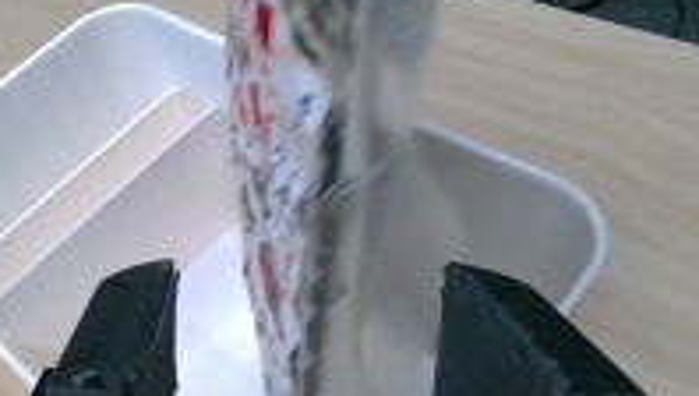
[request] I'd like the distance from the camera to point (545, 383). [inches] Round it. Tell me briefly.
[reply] Seen from the camera, point (545, 383) lies at a depth of 3 inches.
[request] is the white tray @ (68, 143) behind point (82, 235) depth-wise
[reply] yes
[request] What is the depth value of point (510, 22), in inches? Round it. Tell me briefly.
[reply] The z-distance from the camera to point (510, 22) is 17 inches.
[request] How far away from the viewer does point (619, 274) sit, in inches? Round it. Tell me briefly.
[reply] Along the camera's viewing axis, point (619, 274) is 13 inches out.
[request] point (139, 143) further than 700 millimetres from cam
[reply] no
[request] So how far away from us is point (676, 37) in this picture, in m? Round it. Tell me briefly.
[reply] From the viewpoint of this photo, point (676, 37) is 1.41 metres away.
